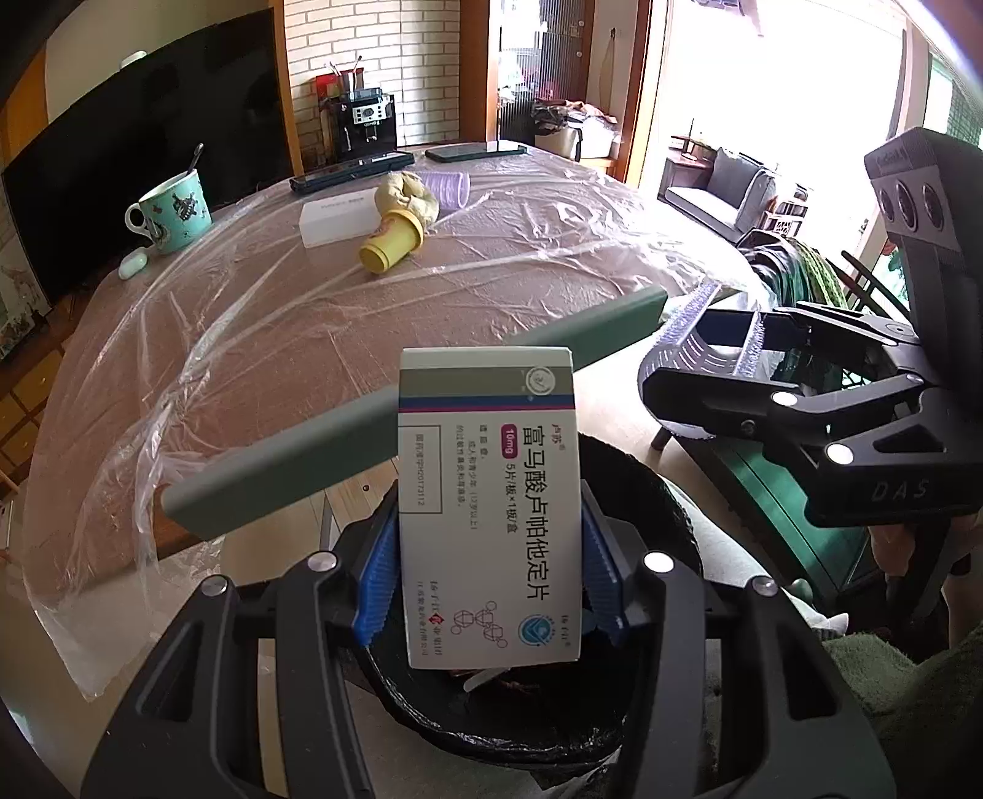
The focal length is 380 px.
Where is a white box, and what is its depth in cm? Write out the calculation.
Location: (489, 467)
Opposite edges: (399, 510), (580, 505)
Apparent span = √((580 - 399)² + (510 - 505)²) = 181 px
Physical span ≈ 4.9 cm
Depth = focal length × physical span / apparent span = 380 × 4.9 / 181 = 10.3 cm
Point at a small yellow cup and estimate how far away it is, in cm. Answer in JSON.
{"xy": [397, 236], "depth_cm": 23.7}
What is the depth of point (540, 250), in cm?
27.1
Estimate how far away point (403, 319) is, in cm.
21.6
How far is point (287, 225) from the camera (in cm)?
31.0
